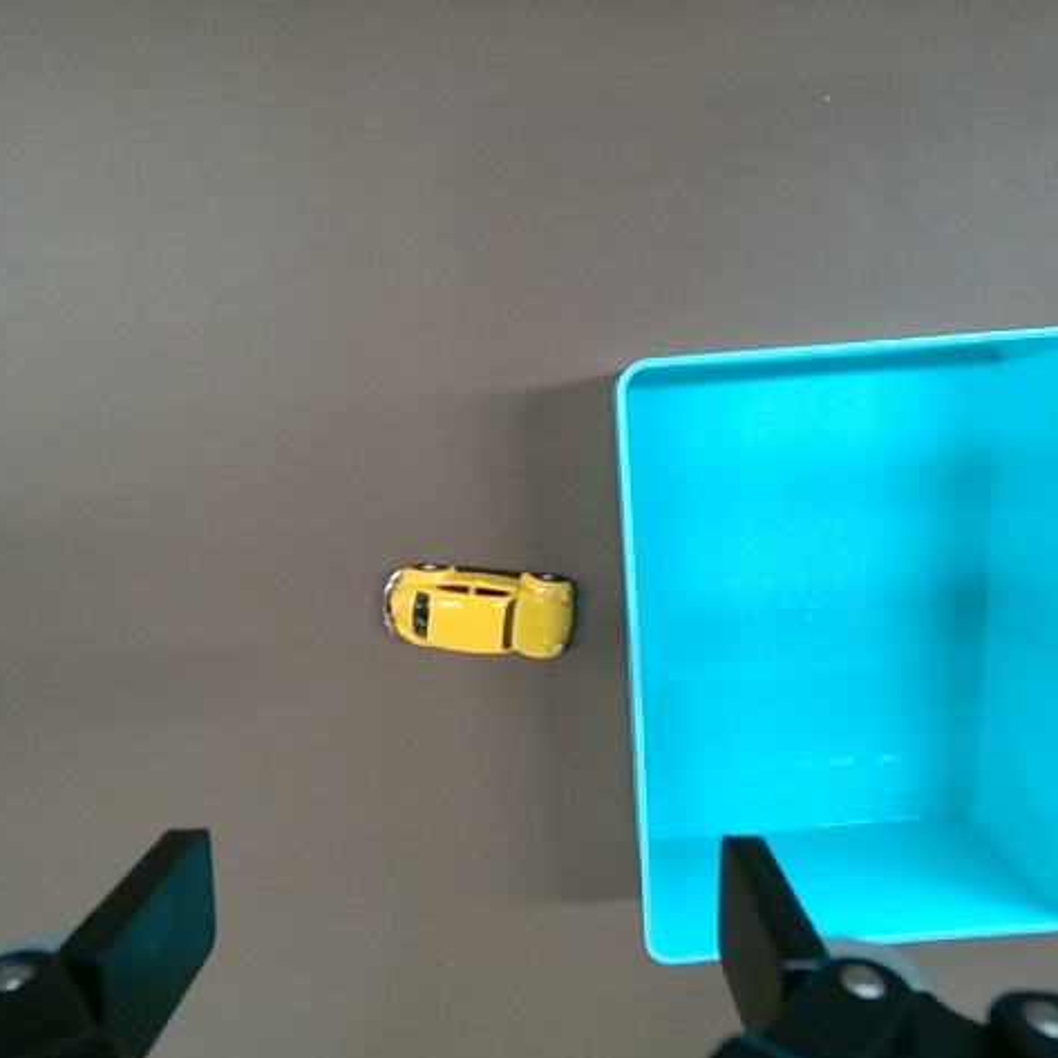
Grasp planning: width of the car in millimeters? Just the number.
=> 48
Calculate the distance from the car seen at (464,609) to the teal bin seen at (875,526). Give it in millimeters. Just the number.
=> 248
I'd like the distance from the camera to the car. Give it in millimeters. Just the number.
=> 480
I'd like the distance from the camera to the teal bin. Give it in millimeters. Just the number.
=> 512
